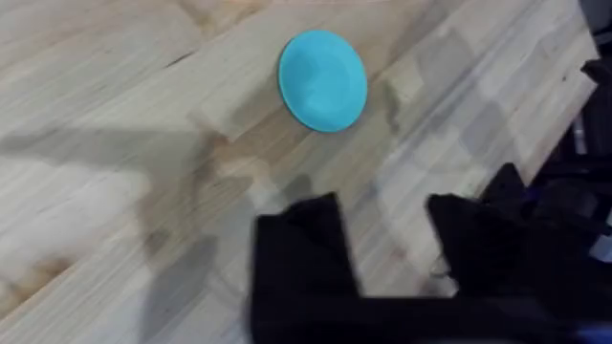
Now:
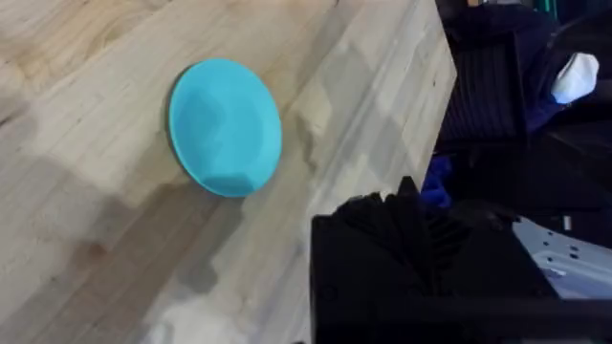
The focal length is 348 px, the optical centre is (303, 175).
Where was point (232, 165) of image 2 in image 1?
[321, 108]
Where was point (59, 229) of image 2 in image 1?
[206, 120]
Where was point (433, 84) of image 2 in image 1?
[563, 79]
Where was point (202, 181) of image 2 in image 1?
[296, 113]
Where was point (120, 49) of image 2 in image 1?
[255, 19]
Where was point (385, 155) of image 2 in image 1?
[483, 137]
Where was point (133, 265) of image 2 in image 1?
[243, 156]
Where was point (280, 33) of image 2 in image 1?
[378, 16]
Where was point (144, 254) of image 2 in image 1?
[251, 152]
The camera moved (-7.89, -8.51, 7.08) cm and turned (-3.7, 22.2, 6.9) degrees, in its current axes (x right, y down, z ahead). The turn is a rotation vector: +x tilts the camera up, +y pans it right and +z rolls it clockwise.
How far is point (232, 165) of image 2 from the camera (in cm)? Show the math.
Match in image 1: (321, 108)
Lens distortion: small
Corrected for the turn = (321, 108) rotated by (3.7, -22.2, -6.9) degrees = (170, 86)
Disparity in y = 86 - 165 = -79 px
Pixels from centre = 86 - 175 = -89 px
Depth = (focal length * move down - pixels from centre * move ahead) / disparity = (348 * (-8.51) - (-89) * 7.08) / (-79) = (-2961.48 - (-630.12)) / (-79) = -2331.36 / (-79) = 29.5 cm
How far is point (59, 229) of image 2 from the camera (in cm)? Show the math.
Match in image 1: (206, 120)
Lens distortion: small
Corrected for the turn = (206, 120) rotated by (3.7, -22.2, -6.9) degrees = (21, 106)
Disparity in y = 106 - 229 = -123 px
Pixels from centre = 106 - 175 = -69 px
Depth = (focal length * move down - pixels from centre * move ahead) / disparity = (348 * (-8.51) - (-69) * 7.08) / (-123) = (-2961.48 - (-488.52)) / (-123) = -2472.96 / (-123) = 20.1 cm
